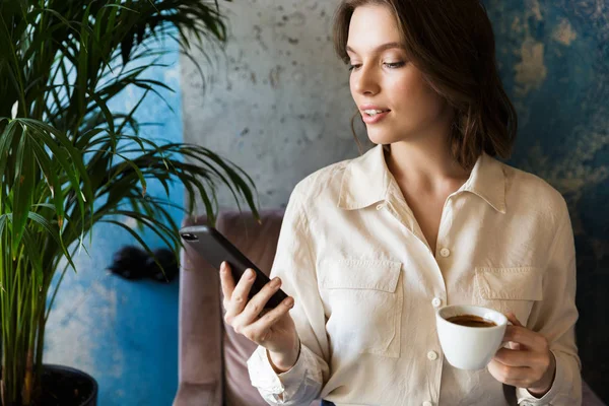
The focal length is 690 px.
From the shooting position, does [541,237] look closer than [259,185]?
Yes

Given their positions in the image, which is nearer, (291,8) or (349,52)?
(349,52)

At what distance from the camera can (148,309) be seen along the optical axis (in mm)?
2072

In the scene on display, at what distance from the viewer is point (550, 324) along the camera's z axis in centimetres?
136

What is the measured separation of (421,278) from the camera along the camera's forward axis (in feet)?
4.23

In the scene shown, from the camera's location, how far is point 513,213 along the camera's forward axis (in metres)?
1.38

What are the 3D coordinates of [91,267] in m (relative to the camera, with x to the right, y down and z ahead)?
(-0.62, 0.19, 2.02)

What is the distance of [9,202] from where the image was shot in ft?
4.12

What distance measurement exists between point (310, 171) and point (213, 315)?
0.47 metres

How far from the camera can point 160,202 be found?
160cm

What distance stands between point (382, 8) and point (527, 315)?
644 mm

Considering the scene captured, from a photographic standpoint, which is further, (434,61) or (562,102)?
(562,102)

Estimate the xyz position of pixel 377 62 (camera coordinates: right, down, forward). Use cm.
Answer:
(13, -26, 125)

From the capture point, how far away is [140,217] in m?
1.47

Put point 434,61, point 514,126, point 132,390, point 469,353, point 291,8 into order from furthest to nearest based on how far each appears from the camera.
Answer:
point 132,390 → point 291,8 → point 514,126 → point 434,61 → point 469,353

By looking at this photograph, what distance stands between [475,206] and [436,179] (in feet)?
0.33

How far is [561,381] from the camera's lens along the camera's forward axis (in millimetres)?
1250

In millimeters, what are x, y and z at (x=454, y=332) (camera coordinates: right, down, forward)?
(206, 178, 946)

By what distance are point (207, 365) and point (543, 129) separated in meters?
1.09

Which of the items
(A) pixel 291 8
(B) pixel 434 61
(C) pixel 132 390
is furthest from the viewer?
(C) pixel 132 390

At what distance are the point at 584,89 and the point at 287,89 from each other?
79cm

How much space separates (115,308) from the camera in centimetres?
206

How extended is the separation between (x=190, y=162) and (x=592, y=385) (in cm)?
131
